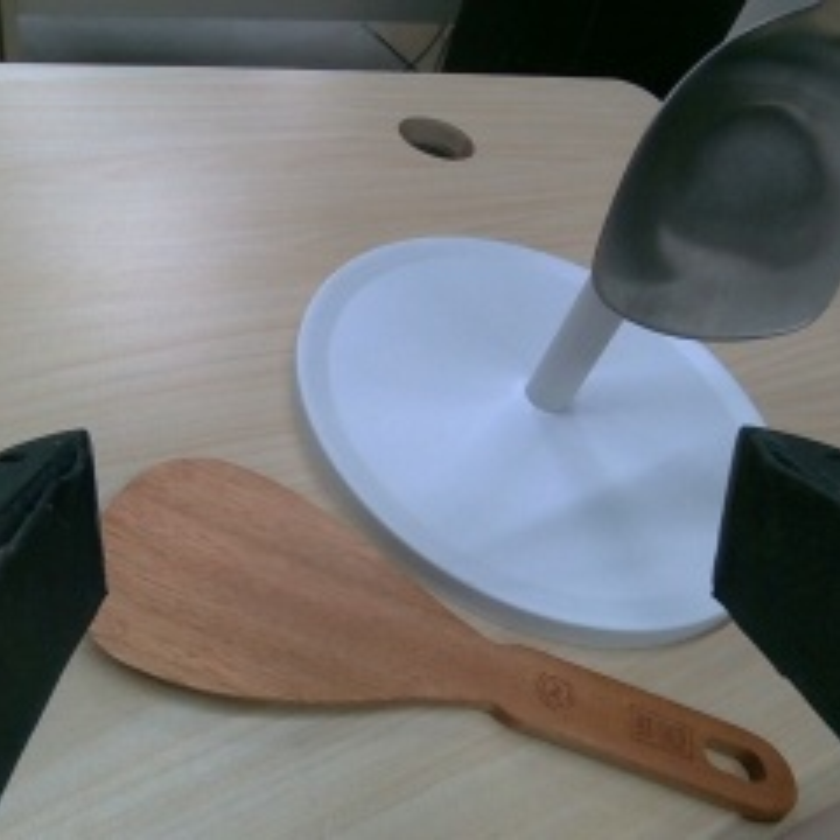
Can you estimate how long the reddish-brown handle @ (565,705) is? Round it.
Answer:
I'd guess 9 centimeters.
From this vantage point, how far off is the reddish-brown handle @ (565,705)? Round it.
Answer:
The camera is 22 centimeters from the reddish-brown handle @ (565,705).
